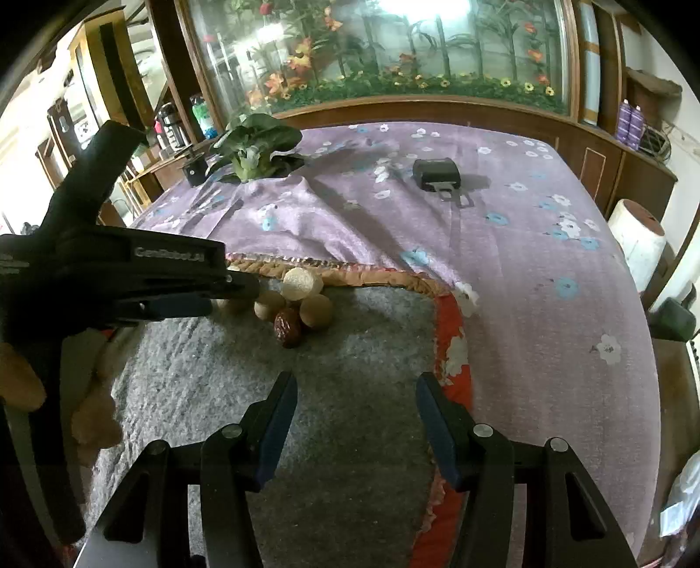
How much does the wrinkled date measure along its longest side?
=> I'd put the wrinkled date at 25 mm.
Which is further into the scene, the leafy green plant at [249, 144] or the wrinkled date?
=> The more distant is the leafy green plant.
